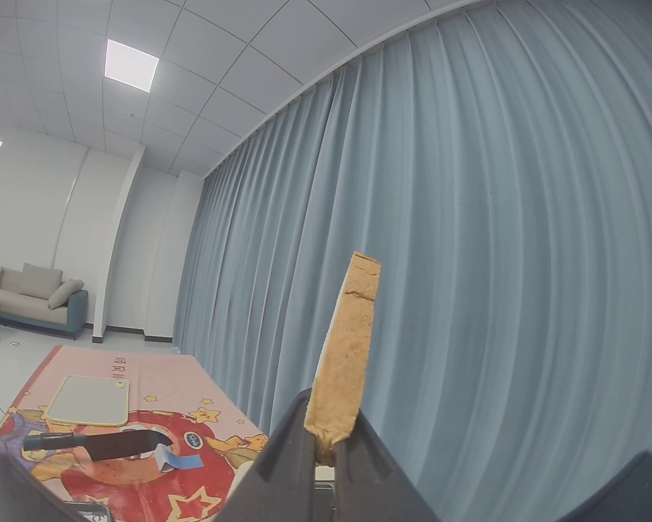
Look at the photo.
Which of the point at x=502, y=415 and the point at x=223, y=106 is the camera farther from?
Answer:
The point at x=223, y=106 is the farther one.
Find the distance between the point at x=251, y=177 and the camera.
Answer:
2.10 m from the camera.
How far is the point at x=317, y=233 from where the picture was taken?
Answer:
Maybe 1.21 m.
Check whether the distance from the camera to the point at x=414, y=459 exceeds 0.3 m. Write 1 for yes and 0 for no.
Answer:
1
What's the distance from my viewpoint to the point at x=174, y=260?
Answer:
Looks like 3.31 m.
